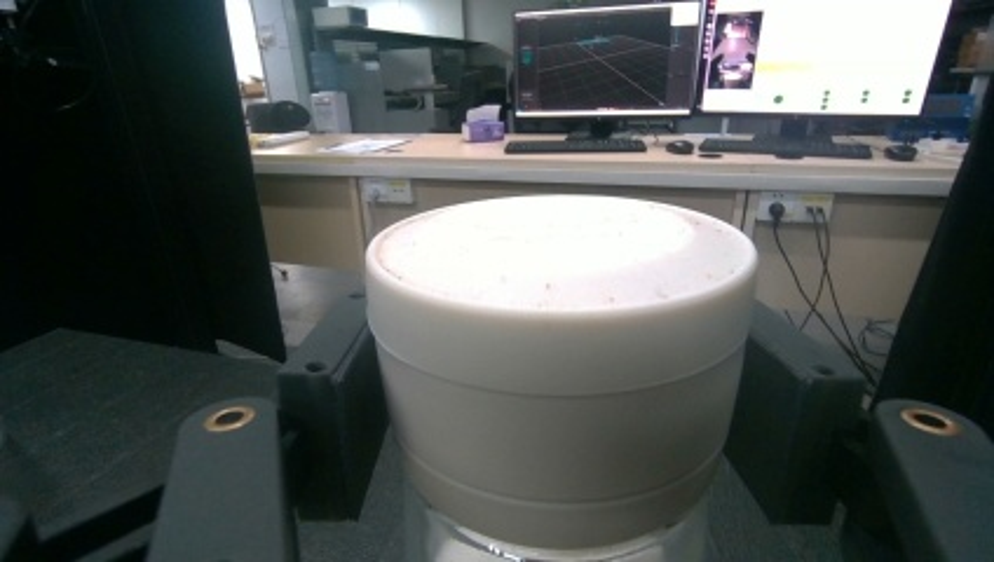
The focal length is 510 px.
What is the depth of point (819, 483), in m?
0.072
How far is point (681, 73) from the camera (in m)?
1.582
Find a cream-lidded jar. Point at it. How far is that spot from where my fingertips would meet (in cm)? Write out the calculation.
Where the fingertips would meet: at (536, 311), depth ≈ 11.2 cm
Cream-lidded jar: at (561, 352), depth ≈ 5.7 cm
Forward = object depth − fingertip depth = 5.7 − 11.2 = -5.5 cm
Right of the fingertips ≈ -0.2 cm
Down from the fingertips ≈ 0.1 cm
Total distance = √(forward² + right² + down²) = √((-5.5)² + (-0.2)² + 0.1²) = 5.5 cm
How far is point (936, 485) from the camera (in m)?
0.053
